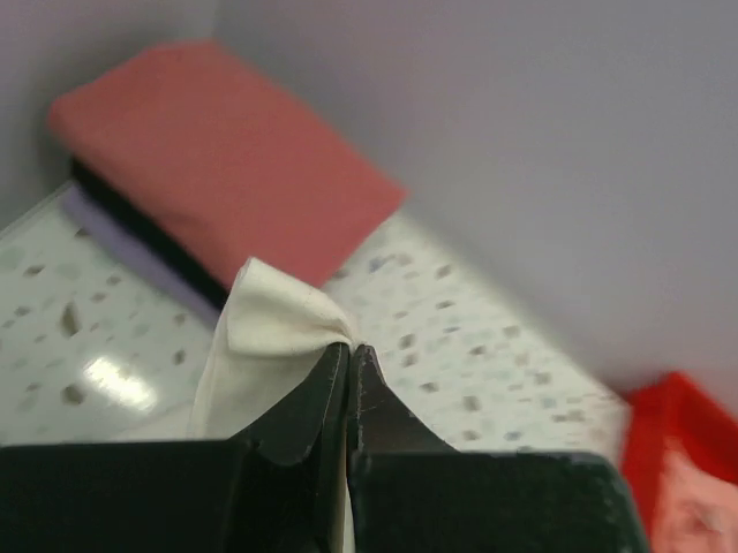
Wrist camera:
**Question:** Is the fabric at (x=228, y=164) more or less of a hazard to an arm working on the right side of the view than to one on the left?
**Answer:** less

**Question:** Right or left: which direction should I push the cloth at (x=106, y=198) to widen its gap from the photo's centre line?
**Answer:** left

